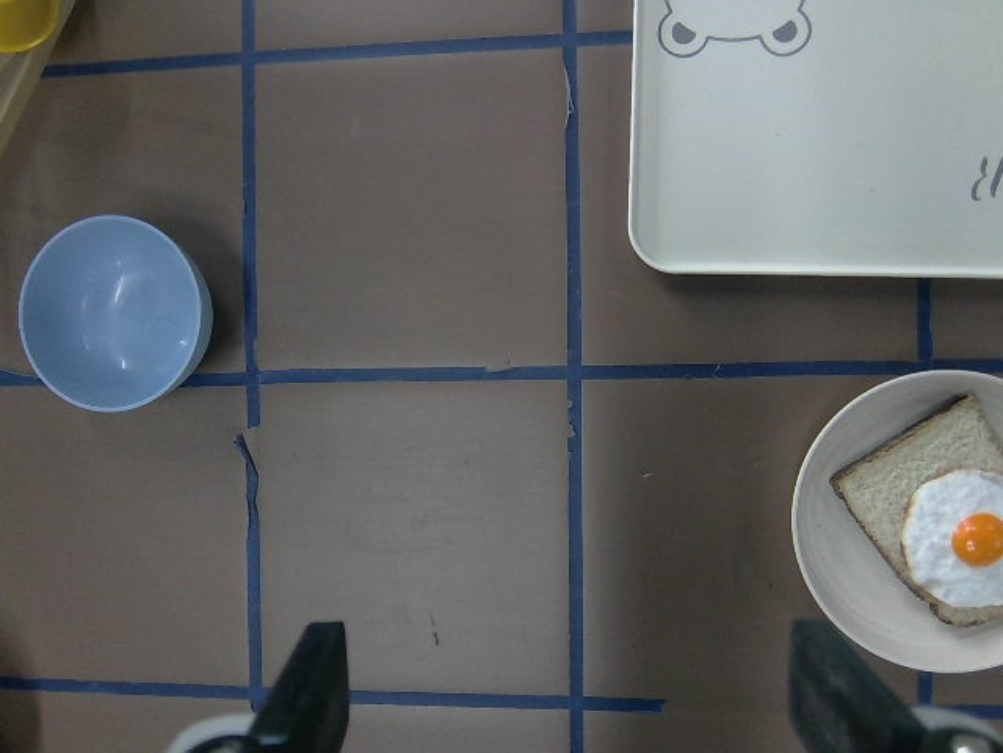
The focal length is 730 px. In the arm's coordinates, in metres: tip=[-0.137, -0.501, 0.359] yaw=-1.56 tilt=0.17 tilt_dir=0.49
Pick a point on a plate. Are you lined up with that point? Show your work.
Plate: at (854, 587)
Spot straight below the gripper: (570, 479)
Gap right in the picture ≈ 0.194 m
Gap up in the picture ≈ -0.077 m
Picture right, in the arm's axes = (cos(yaw), sin(yaw)) = (cos(-1.56), sin(-1.56)) = (0.011, -1.000)
Picture up, in the arm's axes = (-sin(yaw), cos(yaw)) = (1.000, 0.011)
Move = gap right · picture right + gap up · picture up = 0.194 · (0.011, -1.000) + (-0.077) · (1.000, 0.011) = (-0.075, -0.195) m
Target = tip + move = (-0.137, -0.501) + (-0.075, -0.195) = (-0.212, -0.696) m
Length of the move = √((-0.075)² + (-0.195)²) = 0.209 m
Lined up (within 0.02 m)? 0.209 ≥ 0.02, so no
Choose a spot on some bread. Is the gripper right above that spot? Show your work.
Bread: at (956, 438)
Spot straight below the gripper: (570, 479)
Gap right in the picture ≈ 0.256 m
Gap up in the picture ≈ 0.025 m
Picture right, in the arm's axes = (cos(yaw), sin(yaw)) = (cos(-1.56), sin(-1.56)) = (0.011, -1.000)
Picture up, in the arm's axes = (-sin(yaw), cos(yaw)) = (1.000, 0.011)
Move = gap right · picture right + gap up · picture up = 0.256 · (0.011, -1.000) + 0.025 · (1.000, 0.011) = (0.028, -0.256) m
Target = tip + move = (-0.137, -0.501) + (0.028, -0.256) = (-0.109, -0.757) m
Length of the move = √(0.028² + (-0.256)²) = 0.258 m
Lined up (within 0.02 m)? 0.258 ≥ 0.02, so no
